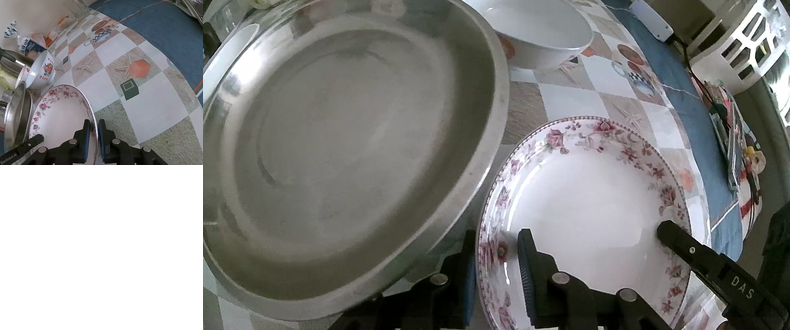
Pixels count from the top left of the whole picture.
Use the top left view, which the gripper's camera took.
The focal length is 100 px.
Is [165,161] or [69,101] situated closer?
[165,161]

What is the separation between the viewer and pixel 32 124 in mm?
167

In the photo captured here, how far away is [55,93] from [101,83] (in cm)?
8.9

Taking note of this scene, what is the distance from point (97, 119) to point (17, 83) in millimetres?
428

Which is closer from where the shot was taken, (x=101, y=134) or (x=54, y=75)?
(x=101, y=134)

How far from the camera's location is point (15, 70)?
17.06 inches

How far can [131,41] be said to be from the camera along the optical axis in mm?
162

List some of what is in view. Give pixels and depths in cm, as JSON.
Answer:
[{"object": "counter", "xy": [124, 82], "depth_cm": 13.5}]

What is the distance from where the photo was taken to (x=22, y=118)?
160mm

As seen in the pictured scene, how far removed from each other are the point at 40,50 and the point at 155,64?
517 mm

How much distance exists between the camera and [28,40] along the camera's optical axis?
0.360 metres

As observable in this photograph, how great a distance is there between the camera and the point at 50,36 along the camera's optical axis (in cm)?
41.1

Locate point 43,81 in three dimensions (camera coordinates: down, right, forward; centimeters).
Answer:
(-0.7, -13.6, 20.6)

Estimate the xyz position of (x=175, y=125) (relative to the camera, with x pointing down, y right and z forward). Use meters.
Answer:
(0.042, 0.081, 0.079)

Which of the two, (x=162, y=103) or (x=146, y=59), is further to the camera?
(x=146, y=59)

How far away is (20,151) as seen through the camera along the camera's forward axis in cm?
8.7

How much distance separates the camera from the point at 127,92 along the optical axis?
0.126 m

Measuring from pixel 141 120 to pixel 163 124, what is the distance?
28mm
